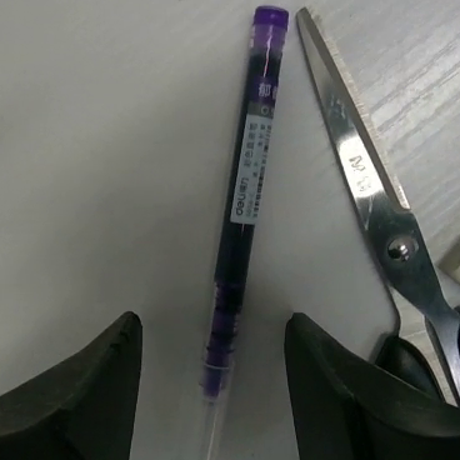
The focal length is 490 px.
[request] Please say if the dark violet pen at (270, 21) is on the left or right of the tool.
[reply] right
[request] What depth would a depth sensor at the camera report for the dark violet pen at (270, 21)? (Unit: centimeters)
[reply] 13.1
